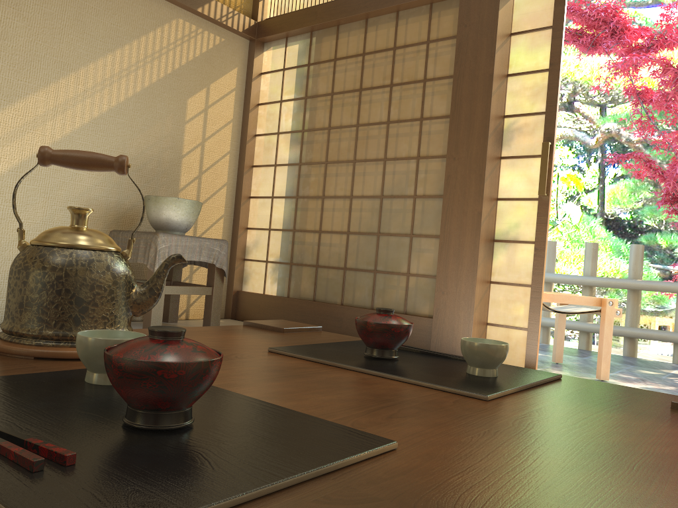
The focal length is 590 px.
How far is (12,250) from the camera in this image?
11.1 feet

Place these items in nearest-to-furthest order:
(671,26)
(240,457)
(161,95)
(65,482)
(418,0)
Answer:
1. (65,482)
2. (240,457)
3. (418,0)
4. (161,95)
5. (671,26)

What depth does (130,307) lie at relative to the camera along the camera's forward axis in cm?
88

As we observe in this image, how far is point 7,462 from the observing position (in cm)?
39

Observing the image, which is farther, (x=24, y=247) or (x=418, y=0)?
(x=418, y=0)

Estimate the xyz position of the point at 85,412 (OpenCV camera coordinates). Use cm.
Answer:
(-23, 14, 52)

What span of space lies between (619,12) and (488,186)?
409cm

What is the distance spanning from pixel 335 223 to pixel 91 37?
6.45ft

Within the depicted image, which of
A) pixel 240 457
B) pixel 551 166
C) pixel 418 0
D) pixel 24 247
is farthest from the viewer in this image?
pixel 418 0

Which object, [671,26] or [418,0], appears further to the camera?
[671,26]

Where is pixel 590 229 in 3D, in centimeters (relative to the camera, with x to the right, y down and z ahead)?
(375, -37, 877)

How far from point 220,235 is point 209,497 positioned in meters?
4.31

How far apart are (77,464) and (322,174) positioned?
154 inches

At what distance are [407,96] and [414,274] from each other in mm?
1173

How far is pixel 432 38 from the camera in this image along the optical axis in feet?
12.3

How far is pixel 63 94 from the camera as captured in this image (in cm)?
357

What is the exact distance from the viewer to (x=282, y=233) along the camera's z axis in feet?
14.6

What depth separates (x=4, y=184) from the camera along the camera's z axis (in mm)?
3330

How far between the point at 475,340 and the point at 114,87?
11.6ft

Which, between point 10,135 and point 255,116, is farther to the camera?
point 255,116

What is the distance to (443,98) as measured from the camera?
3.68 meters

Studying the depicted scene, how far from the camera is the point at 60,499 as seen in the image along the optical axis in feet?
1.13

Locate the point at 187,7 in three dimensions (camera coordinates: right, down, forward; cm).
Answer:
(-108, -175, 417)
